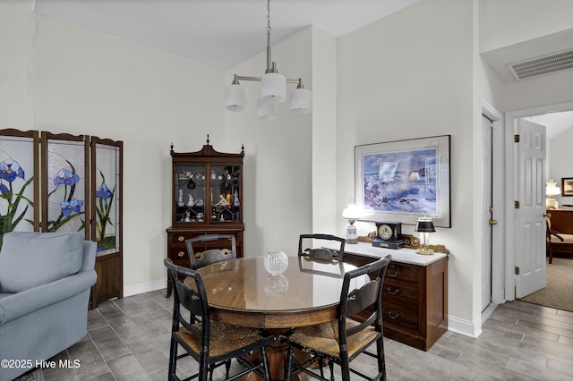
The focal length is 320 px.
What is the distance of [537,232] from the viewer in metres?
4.07

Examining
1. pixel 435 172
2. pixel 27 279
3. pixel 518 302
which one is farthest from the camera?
pixel 518 302

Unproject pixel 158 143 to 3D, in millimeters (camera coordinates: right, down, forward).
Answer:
(-1755, -646, 4352)

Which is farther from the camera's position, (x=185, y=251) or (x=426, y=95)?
(x=185, y=251)

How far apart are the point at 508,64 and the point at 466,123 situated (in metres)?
0.98

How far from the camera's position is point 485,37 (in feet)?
9.73

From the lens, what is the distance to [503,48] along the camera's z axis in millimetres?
2900

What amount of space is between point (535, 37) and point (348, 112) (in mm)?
1794

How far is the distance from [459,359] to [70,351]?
10.4 ft

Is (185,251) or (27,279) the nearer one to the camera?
(27,279)

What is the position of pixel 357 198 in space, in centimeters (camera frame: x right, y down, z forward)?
(82, 9, 364)

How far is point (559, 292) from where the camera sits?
3988mm

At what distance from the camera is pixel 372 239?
3445 millimetres

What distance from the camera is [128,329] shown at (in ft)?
9.98

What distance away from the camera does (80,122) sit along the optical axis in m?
3.73

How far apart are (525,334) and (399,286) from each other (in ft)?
4.20

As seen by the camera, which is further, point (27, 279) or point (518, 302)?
point (518, 302)

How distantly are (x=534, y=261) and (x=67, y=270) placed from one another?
16.8 feet

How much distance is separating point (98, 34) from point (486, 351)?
17.2 ft

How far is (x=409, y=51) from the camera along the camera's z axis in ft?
10.7

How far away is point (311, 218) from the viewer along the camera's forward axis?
11.9 feet

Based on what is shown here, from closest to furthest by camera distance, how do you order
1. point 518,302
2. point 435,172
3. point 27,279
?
point 27,279
point 435,172
point 518,302

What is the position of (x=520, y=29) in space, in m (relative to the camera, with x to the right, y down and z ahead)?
(2.08, -1.43, 2.82)
